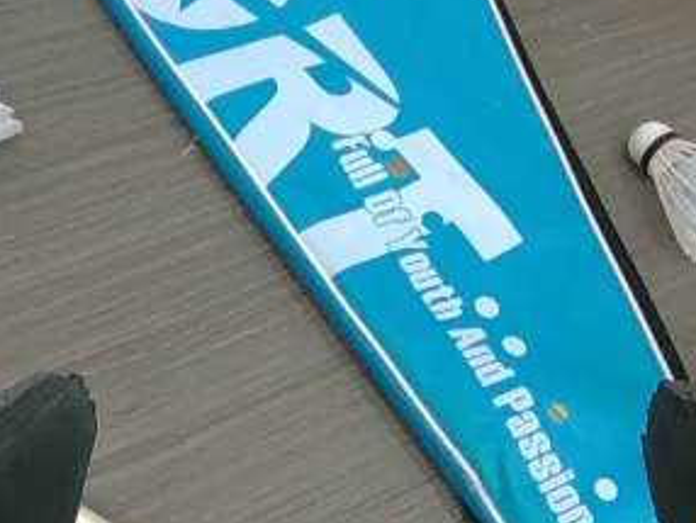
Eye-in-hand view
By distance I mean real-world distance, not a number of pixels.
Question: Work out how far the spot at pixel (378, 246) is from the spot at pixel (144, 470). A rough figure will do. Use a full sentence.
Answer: As the crow flies, the spot at pixel (378, 246) to the spot at pixel (144, 470) is 6 inches.

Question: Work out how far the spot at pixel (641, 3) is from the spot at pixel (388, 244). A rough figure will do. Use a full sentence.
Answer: As the crow flies, the spot at pixel (641, 3) to the spot at pixel (388, 244) is 11 inches.

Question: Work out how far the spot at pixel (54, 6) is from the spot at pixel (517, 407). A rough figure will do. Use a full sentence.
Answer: As the crow flies, the spot at pixel (54, 6) to the spot at pixel (517, 407) is 13 inches.

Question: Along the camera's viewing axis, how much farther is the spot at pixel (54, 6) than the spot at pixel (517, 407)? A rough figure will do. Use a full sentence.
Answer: The depth gap between the spot at pixel (517, 407) and the farther spot at pixel (54, 6) is 4 inches.

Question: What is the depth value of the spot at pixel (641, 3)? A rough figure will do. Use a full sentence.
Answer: The spot at pixel (641, 3) appears at a camera distance of 24 inches.

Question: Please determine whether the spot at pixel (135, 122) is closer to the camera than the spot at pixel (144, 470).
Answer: No.

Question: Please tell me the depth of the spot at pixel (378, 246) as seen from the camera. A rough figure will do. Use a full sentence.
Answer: Measured from the camera, the spot at pixel (378, 246) is 18 inches away.

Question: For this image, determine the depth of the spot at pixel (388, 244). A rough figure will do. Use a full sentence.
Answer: The distance between the lens and the spot at pixel (388, 244) is 18 inches.

